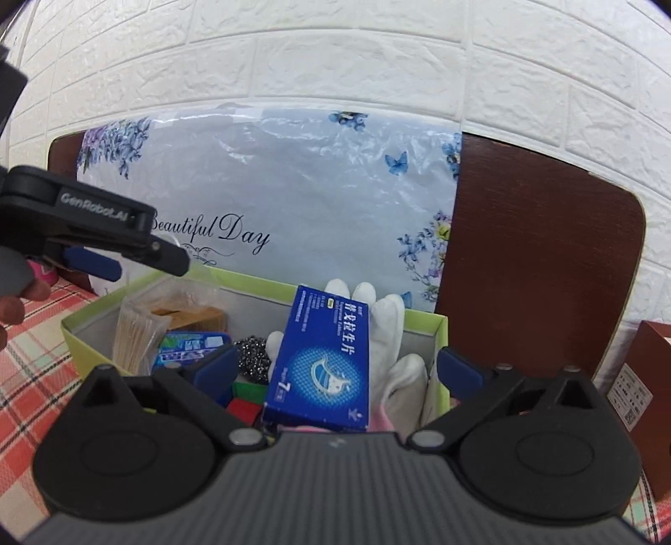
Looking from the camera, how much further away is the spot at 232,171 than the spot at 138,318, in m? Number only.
0.052
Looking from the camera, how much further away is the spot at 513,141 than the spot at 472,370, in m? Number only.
0.126
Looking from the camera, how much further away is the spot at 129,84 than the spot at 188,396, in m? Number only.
0.220
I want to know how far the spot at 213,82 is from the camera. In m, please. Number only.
0.269
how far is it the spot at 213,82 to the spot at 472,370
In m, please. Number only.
0.340
